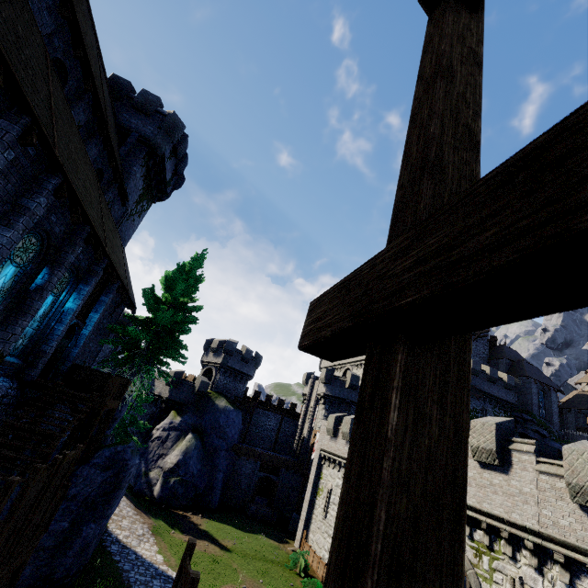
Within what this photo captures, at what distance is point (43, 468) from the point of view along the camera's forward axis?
558 cm

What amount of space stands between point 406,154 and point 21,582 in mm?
20348

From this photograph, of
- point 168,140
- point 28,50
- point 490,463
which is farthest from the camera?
point 168,140

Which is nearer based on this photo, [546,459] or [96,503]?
[546,459]

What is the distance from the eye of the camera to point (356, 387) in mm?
36844

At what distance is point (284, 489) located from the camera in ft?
112

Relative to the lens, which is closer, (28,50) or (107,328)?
(28,50)

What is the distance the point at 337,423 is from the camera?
27.6m

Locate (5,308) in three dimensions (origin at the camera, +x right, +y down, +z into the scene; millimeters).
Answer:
(-9060, 447, 9219)

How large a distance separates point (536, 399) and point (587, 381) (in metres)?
18.2

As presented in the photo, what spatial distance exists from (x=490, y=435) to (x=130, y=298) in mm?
21723

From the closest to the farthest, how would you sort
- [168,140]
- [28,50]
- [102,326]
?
[28,50] → [102,326] → [168,140]

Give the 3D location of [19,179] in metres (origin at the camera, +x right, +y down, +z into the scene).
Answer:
(-7.27, -3.03, 7.80)

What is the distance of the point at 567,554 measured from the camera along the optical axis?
407 inches

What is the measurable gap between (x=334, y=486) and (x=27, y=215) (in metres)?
27.6

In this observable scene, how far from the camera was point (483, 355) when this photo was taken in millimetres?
47938

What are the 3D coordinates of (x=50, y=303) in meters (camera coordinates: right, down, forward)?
(-9.74, 0.39, 11.78)

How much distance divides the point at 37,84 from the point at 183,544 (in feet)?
87.9

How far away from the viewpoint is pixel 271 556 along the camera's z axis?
2308cm

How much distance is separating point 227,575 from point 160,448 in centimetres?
1521

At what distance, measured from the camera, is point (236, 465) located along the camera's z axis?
109ft

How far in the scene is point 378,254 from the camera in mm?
1240

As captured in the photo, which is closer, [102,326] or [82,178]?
[82,178]
